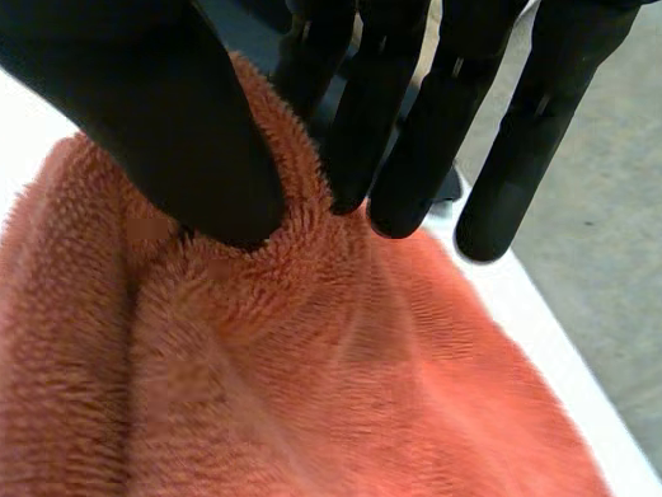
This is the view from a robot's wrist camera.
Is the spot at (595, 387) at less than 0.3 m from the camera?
no
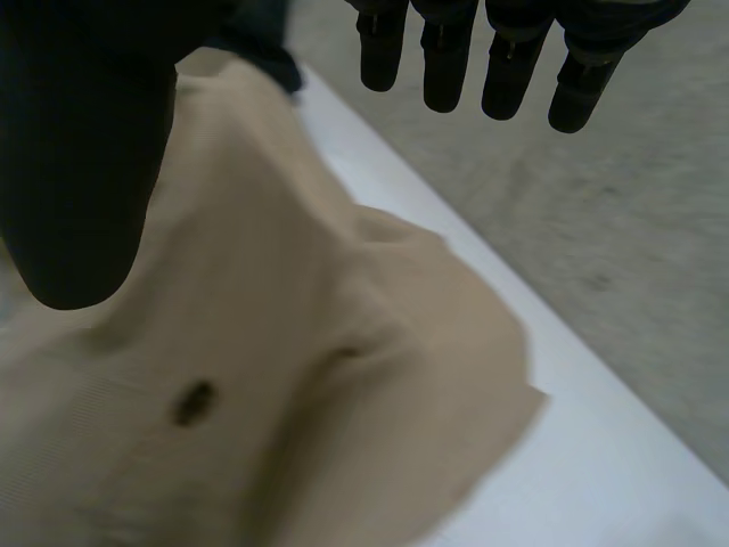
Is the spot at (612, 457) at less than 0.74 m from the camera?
yes
